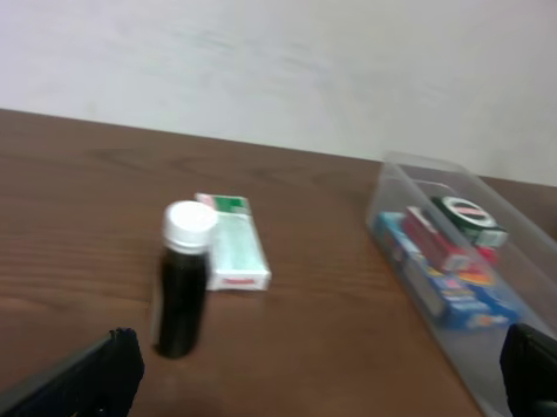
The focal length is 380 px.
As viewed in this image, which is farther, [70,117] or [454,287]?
[70,117]

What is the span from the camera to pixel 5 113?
0.525 m

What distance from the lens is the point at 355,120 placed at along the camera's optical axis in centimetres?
64.8

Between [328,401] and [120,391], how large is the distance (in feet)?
0.727

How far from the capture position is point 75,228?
14.57 inches

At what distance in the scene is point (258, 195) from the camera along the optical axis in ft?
1.647

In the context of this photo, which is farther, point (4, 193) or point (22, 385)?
point (4, 193)

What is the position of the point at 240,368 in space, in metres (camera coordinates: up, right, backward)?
(-0.118, -0.027, -0.282)

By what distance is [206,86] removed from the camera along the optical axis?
56.7 centimetres

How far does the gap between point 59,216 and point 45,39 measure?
25.9cm

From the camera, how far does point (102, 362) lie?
83 mm

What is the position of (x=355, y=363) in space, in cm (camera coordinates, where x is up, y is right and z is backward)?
(-12.7, 6.4, -30.6)

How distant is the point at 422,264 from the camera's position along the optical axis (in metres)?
0.389

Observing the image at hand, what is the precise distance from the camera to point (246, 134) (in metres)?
0.623

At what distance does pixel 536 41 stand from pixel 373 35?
0.318m

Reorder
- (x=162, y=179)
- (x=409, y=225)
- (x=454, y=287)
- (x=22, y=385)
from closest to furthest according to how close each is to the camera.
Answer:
(x=22, y=385), (x=454, y=287), (x=409, y=225), (x=162, y=179)

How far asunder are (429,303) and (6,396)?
363 mm

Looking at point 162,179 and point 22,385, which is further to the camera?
point 162,179

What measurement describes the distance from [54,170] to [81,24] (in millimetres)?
194

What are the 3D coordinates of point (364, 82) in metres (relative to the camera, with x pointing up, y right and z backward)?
(0.205, 0.140, -0.611)

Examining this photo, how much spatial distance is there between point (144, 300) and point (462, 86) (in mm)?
622

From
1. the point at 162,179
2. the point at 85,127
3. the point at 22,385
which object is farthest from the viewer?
the point at 85,127

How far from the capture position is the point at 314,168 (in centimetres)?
61.7
